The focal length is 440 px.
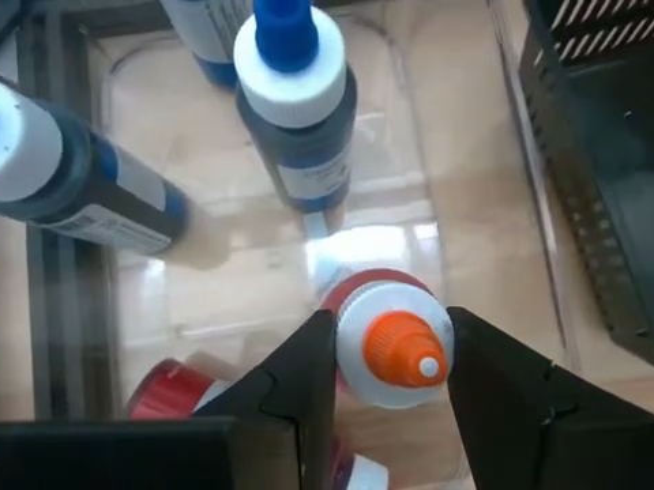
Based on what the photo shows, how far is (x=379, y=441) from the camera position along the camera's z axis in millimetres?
182

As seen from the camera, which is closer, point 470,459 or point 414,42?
point 470,459

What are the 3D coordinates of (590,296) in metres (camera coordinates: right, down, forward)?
(0.119, 0.023, 0.190)

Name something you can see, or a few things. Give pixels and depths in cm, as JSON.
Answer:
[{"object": "orange-capped bottle", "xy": [384, 345], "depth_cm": 8.5}]

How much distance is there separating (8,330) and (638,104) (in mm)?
308

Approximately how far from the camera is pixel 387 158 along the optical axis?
8.05 inches

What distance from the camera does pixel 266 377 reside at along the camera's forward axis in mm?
70

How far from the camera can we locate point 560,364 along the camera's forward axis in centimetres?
18.7

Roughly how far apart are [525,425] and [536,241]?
151mm

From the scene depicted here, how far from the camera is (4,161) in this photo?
0.109m

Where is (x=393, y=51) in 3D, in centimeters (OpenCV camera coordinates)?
(3.2, -9.4, 21.2)

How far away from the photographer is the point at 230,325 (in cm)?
19.6

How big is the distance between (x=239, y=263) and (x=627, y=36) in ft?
0.677

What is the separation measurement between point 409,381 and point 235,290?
131 millimetres

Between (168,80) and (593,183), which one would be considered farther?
(168,80)

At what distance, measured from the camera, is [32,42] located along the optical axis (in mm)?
197

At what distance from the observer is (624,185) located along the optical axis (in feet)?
0.653

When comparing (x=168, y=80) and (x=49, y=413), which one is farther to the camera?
(x=168, y=80)
